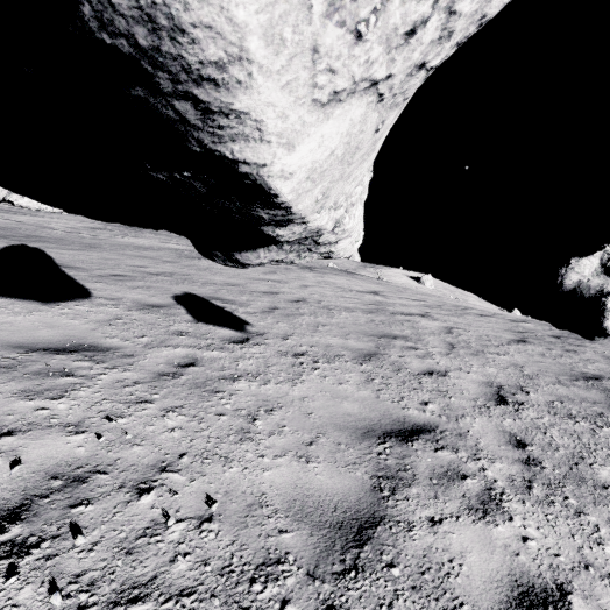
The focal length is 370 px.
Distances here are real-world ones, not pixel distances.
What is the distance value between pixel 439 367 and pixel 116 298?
20.2ft

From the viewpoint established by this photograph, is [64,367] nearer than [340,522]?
No

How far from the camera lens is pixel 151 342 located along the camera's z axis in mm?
5350

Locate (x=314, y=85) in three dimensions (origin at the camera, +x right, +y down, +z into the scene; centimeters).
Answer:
(2, -37, 64)

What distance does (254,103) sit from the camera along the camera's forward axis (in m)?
0.62

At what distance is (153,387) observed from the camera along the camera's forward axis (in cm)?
409

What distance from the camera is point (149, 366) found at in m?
4.59

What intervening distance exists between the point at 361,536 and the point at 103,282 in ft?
26.0

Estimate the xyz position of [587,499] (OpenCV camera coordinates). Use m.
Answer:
(2.63, 1.82, 3.37)

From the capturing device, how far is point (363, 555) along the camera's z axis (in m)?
2.36

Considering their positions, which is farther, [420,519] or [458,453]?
[458,453]

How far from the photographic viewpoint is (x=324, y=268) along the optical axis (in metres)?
22.9

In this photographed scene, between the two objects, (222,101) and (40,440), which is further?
(40,440)

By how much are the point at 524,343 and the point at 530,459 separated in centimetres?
674

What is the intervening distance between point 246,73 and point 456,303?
18.2 meters

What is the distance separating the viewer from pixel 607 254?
8.50ft

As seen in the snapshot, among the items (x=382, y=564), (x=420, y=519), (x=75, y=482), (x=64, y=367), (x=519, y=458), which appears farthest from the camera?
(x=64, y=367)

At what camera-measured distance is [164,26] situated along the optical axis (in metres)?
0.50

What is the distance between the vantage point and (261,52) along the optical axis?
1.79 feet

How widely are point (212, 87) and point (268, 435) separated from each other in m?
3.35

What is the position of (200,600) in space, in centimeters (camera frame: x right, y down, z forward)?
(-54, 154, 192)

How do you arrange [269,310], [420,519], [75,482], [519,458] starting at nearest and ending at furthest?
1. [75,482]
2. [420,519]
3. [519,458]
4. [269,310]

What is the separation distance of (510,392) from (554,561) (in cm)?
368
